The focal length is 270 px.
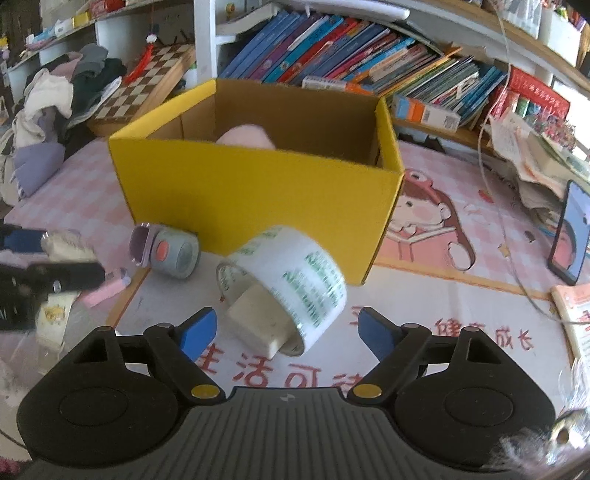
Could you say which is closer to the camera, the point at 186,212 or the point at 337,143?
the point at 186,212

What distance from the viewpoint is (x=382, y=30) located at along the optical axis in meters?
0.411

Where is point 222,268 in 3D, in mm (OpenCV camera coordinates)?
(-43, 15, 184)

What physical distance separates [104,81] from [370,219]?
70.0cm

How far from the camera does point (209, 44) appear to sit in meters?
0.441

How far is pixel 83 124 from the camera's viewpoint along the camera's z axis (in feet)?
1.428

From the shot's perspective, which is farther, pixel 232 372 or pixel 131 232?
pixel 131 232

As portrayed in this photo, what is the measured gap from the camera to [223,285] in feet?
0.658

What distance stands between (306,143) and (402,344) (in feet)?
1.121

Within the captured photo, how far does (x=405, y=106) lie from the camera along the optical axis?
18.24 inches

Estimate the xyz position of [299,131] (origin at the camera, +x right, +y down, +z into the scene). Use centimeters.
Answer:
(1.9, -15.9, 36.0)

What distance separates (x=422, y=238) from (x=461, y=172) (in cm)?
24.8

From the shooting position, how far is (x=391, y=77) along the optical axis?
1.579 feet

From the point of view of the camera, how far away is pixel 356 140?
0.347 metres

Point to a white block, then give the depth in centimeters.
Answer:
[258, 321], 17.8 centimeters

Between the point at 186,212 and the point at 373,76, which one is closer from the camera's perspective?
the point at 186,212

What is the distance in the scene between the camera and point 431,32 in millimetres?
445

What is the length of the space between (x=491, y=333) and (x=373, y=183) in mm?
200
